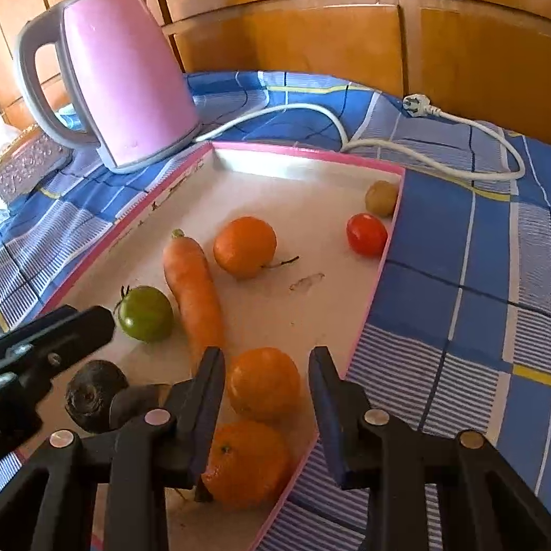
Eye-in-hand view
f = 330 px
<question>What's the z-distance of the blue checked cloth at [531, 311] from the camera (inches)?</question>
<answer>That's 6.1 in.</answer>
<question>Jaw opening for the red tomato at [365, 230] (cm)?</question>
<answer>Something like 2.6 cm.</answer>
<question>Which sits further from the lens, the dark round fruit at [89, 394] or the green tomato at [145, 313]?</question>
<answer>The green tomato is more distant.</answer>
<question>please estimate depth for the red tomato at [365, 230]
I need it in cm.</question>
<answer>Looks like 19.9 cm.</answer>
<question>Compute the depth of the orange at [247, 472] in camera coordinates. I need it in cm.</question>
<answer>The orange at [247, 472] sits about 10.4 cm away.</answer>
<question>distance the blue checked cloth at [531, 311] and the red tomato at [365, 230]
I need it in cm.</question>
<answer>About 12.8 cm, straight-line.</answer>
